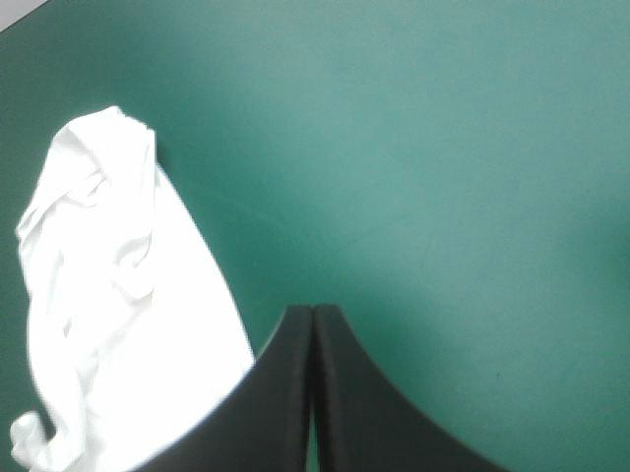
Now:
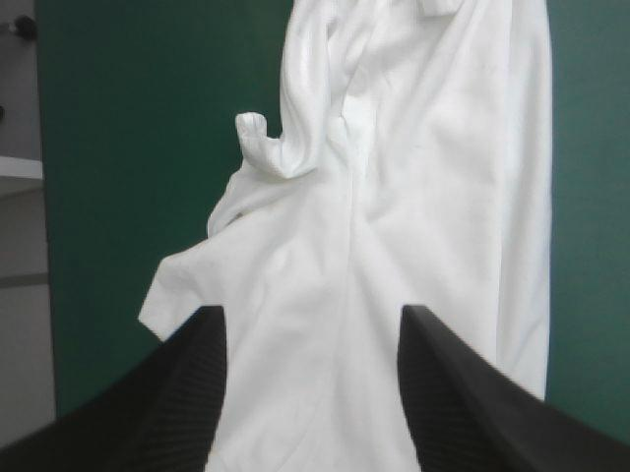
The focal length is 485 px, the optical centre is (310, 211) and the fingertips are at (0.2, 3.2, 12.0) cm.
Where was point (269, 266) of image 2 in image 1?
out of view
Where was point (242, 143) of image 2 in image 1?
[17, 457]
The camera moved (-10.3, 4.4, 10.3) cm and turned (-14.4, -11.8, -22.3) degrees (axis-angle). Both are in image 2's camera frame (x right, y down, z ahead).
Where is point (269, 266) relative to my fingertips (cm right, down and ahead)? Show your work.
Match in image 1: out of view, so can't triangulate
Estimated depth ~ 30.2 cm
Right of the camera = (x - centre x) * depth / focal length = (269 - 310) * 30.2 / 485 = -2.6 cm
Down from the camera = (y - centre y) * depth / focal length = (266 - 211) * 30.2 / 485 = 3.4 cm
From the fingertips = (right, down, depth) - fingertips = (-2.6, 3.4, 30.2) - (0.2, 3.2, 12.0) = (-2.8, 0.2, 18.2) cm
Between the fingers? no
